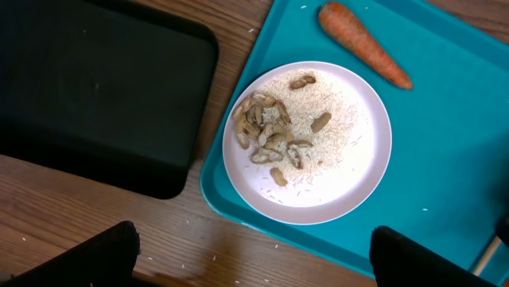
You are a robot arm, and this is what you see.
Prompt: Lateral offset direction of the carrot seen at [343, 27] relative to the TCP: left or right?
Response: That's right.

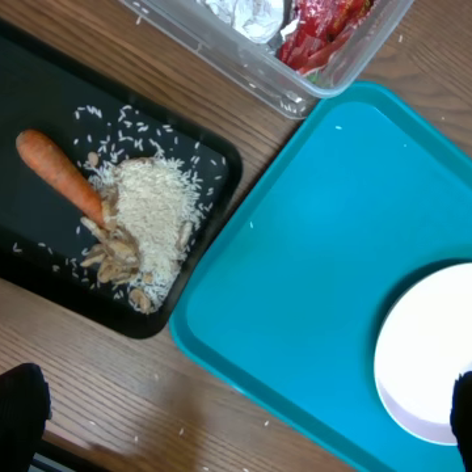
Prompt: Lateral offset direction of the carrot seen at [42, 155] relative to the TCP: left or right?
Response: That's left.

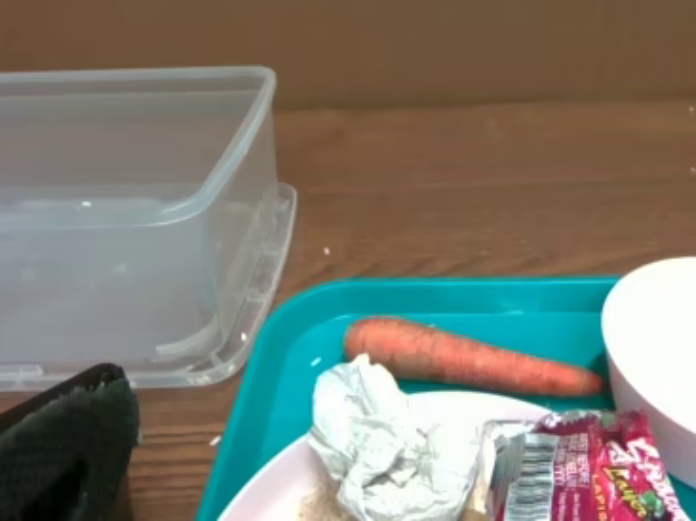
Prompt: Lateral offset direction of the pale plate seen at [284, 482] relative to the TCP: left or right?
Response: That's left.

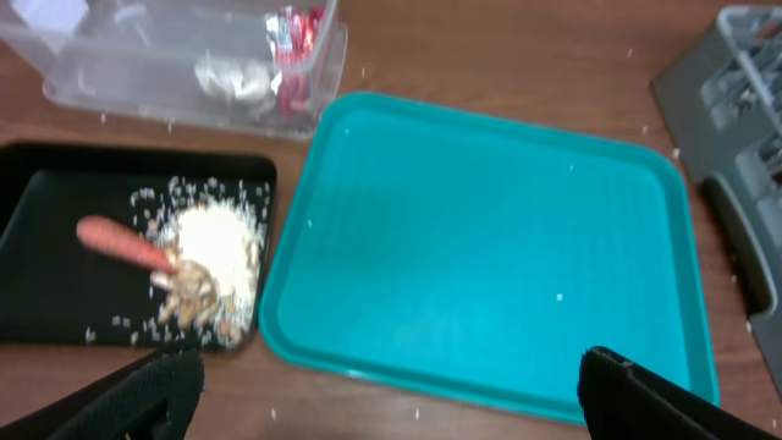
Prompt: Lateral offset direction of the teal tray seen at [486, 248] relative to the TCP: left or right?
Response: That's right.

